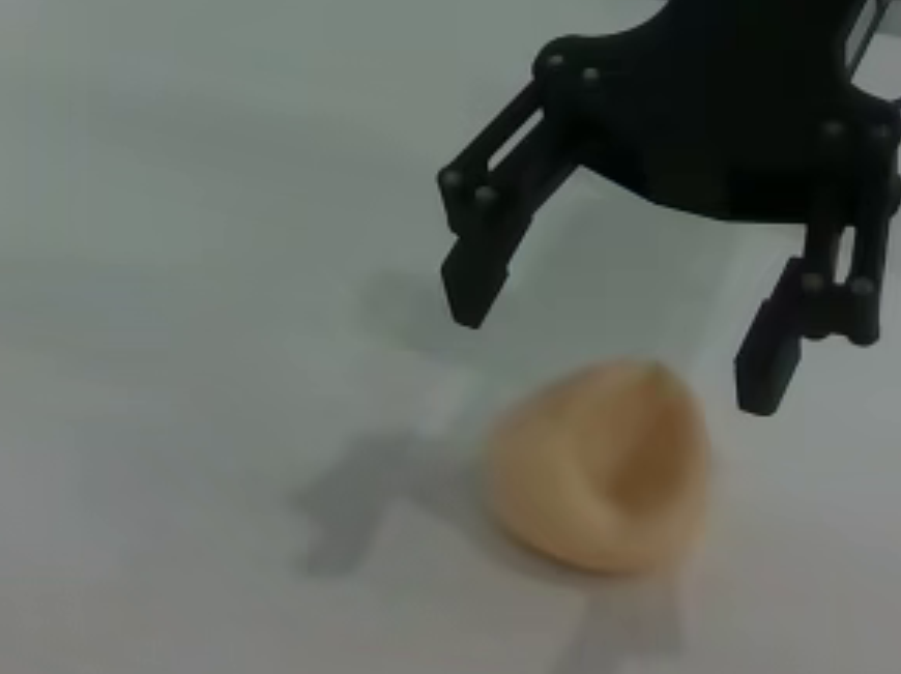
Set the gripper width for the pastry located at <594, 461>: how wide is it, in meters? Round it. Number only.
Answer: 0.06
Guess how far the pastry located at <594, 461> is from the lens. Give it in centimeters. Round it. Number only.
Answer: 48
